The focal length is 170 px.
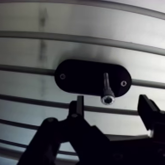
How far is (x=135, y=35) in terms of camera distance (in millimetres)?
209

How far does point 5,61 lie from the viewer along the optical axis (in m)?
0.227

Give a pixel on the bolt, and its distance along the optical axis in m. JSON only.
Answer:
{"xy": [106, 87], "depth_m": 0.193}

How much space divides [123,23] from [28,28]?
0.125 m

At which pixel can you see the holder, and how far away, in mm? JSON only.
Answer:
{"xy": [92, 83], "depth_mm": 218}

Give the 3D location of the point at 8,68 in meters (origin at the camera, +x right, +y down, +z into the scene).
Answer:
(-0.112, -0.022, 0.237)

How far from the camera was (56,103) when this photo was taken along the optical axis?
255mm

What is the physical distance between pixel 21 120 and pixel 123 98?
0.555ft

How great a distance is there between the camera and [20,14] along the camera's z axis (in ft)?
0.664

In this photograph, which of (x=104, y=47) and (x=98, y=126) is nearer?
(x=104, y=47)

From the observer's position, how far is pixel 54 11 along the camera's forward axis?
0.660 ft

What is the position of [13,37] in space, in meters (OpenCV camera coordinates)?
(-0.096, -0.064, 0.217)

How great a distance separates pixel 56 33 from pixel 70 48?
0.029 m

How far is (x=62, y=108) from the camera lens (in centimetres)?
25.3

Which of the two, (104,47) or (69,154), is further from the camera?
(69,154)

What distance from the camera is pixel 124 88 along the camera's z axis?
0.736 ft

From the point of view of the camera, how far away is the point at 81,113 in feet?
0.452

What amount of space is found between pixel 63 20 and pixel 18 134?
0.207 m

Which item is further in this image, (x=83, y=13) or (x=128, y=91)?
(x=128, y=91)
